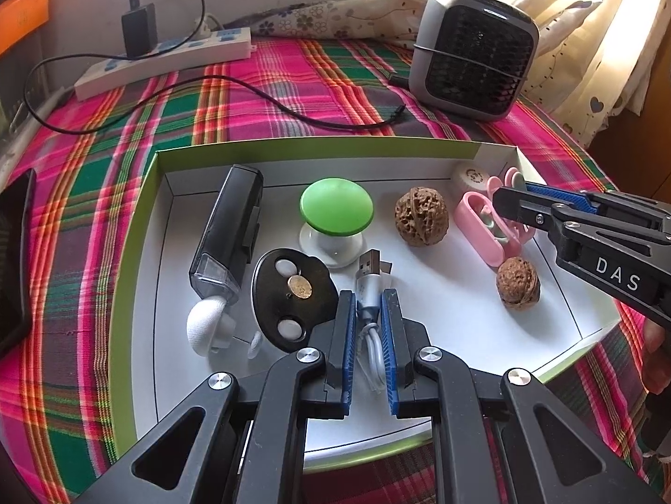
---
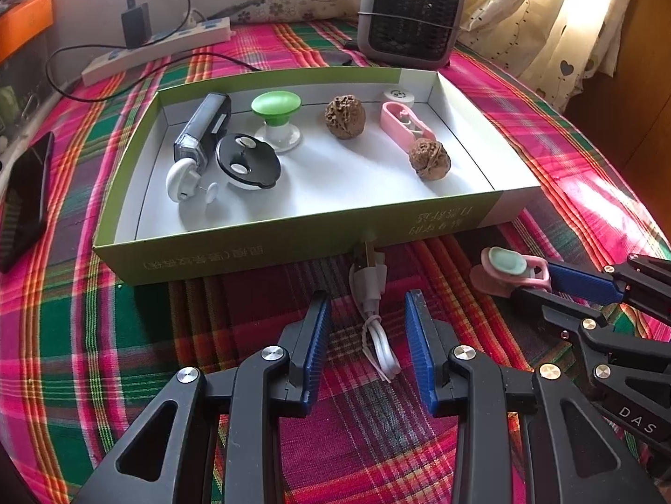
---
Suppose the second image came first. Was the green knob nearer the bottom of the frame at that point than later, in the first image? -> no
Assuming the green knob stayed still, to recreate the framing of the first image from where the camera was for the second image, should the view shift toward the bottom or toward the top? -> toward the top
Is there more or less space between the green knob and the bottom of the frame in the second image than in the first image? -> more
